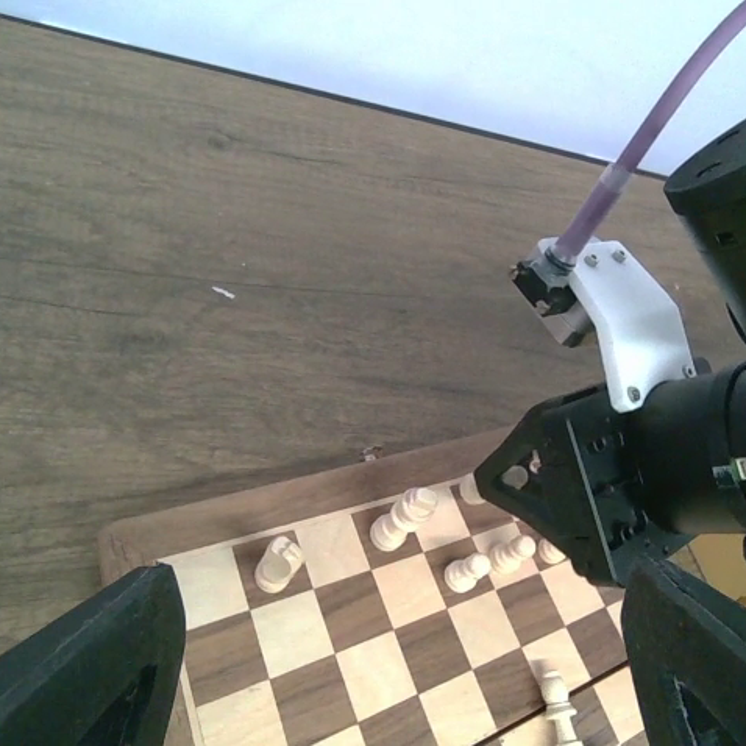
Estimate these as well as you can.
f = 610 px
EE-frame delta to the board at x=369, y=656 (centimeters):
left by 2; down by 16; forward by 13
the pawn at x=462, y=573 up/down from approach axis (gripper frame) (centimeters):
down by 14
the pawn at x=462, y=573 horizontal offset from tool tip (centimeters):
right by 3
